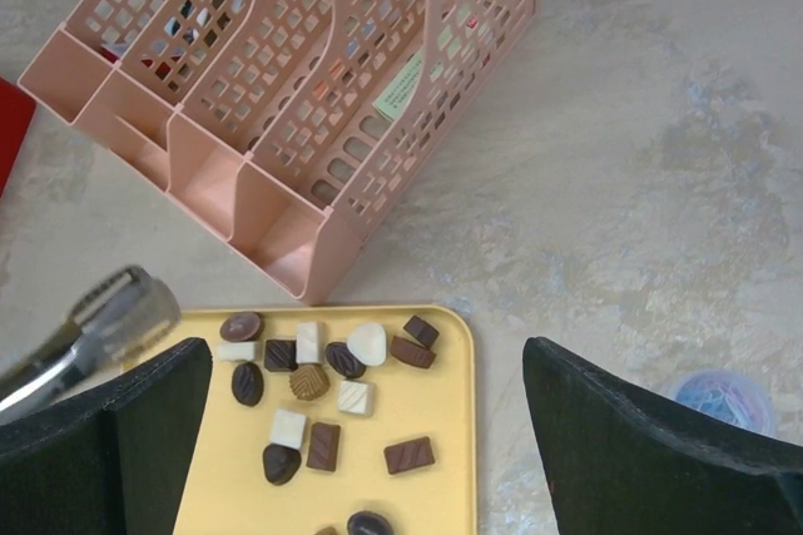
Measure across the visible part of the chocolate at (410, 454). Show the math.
Real span ≈ 3.5 cm
Edge pixels: (386, 461), (431, 449)
Span in pixels = sqrt((431 - 386)^2 + (461 - 449)^2) = 47 px
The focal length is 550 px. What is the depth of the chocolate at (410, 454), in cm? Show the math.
Distance = focal length * real span / span in pixels = 550 * 3.5 / 47 = 41.0 cm
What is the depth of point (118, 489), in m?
0.095
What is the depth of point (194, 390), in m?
0.136
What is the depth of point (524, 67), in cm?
45.9
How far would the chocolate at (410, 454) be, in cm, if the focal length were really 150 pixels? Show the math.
Distance = focal length * real span / span in pixels = 150 * 3.5 / 47 = 11.2 cm
